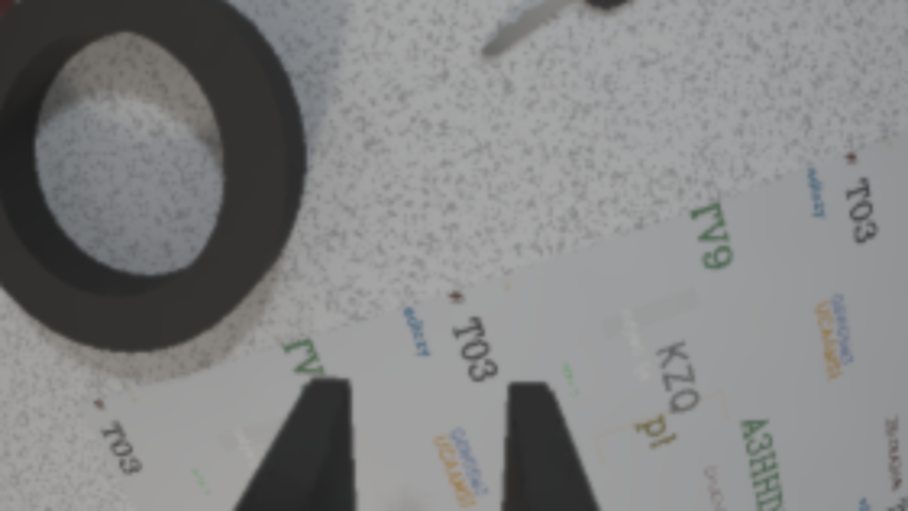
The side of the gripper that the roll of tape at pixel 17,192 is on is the left.
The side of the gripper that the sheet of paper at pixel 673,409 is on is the right.
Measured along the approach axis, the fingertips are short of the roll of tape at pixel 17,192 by 9.3 cm.
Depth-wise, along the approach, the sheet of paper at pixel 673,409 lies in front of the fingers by 10.4 cm.
